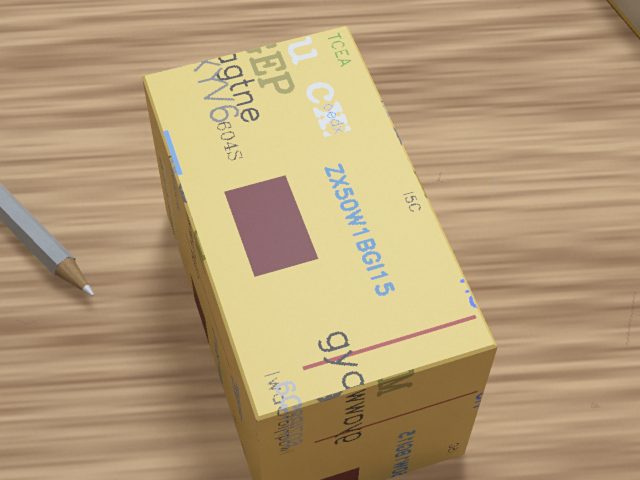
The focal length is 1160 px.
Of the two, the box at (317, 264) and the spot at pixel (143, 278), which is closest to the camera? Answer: the box at (317, 264)
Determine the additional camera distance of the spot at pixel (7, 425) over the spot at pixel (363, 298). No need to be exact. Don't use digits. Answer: six centimetres
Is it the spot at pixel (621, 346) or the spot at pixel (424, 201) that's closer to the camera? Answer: the spot at pixel (424, 201)
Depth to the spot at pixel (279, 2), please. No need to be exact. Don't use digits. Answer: forty-six centimetres
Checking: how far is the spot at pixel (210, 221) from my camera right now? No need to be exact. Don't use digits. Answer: thirty-two centimetres
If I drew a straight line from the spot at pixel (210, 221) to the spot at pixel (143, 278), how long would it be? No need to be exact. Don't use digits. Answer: eight centimetres
